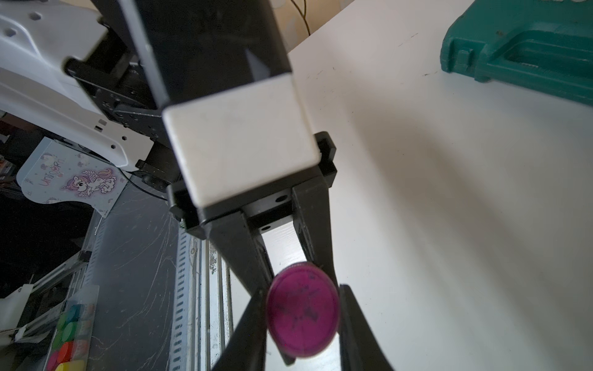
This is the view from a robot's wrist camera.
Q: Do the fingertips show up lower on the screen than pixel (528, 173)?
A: yes
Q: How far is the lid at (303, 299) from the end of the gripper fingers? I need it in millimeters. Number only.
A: 4
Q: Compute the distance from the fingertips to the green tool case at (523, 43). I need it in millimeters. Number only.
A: 355
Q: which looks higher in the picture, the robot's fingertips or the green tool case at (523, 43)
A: the green tool case at (523, 43)
